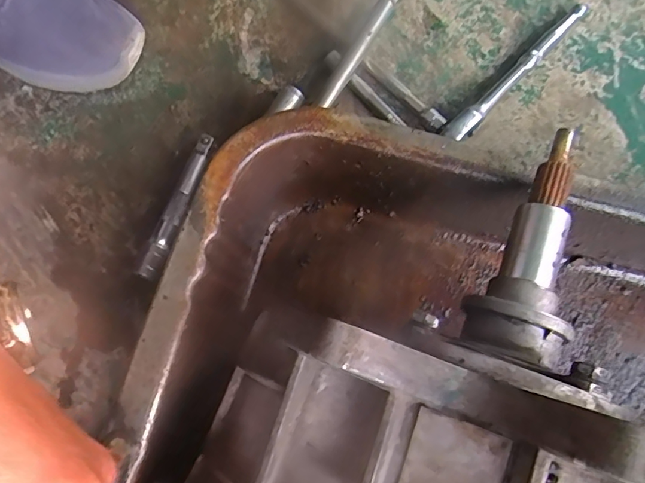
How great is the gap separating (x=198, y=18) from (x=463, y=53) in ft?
0.802

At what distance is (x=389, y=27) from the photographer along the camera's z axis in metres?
0.424

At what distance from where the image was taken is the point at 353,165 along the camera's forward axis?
1.012ft

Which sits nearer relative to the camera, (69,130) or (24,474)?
(24,474)

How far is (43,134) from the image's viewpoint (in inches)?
15.77

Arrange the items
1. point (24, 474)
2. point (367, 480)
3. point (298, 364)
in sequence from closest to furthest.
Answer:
point (24, 474) < point (367, 480) < point (298, 364)

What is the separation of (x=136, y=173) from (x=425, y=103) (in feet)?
0.823

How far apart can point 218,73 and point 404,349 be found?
33.1 cm

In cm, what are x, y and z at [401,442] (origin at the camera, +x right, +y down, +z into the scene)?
(3.1, 8.0, 18.9)

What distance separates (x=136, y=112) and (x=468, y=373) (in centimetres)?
35.7

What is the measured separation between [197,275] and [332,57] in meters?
0.241

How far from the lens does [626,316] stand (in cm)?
34.7

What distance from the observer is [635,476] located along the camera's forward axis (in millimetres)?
132

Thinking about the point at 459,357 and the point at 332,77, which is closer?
the point at 459,357

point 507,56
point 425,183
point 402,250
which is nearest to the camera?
point 425,183

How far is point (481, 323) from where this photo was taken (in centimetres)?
23.3

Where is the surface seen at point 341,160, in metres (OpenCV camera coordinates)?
(0.013, -0.053, 0.305)

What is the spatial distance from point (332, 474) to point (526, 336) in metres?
0.108

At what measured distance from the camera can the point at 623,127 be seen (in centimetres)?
39.9

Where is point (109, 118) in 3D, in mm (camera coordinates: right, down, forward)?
(-185, -108, 405)

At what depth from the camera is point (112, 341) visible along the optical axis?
1.189ft

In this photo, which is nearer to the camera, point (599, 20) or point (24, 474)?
point (24, 474)

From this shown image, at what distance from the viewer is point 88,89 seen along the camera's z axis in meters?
0.410
